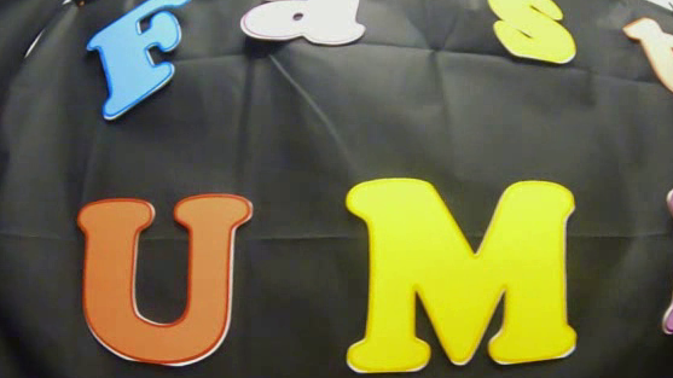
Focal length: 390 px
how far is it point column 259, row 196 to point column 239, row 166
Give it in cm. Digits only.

6.5

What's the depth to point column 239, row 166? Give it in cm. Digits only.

57.3

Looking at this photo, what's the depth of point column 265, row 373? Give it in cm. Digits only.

46.6

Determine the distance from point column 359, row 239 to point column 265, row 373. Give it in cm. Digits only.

25.0

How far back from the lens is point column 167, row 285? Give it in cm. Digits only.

51.5

